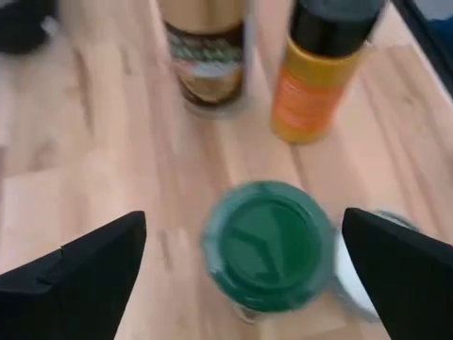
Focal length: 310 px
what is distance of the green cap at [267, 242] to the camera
4.0 in

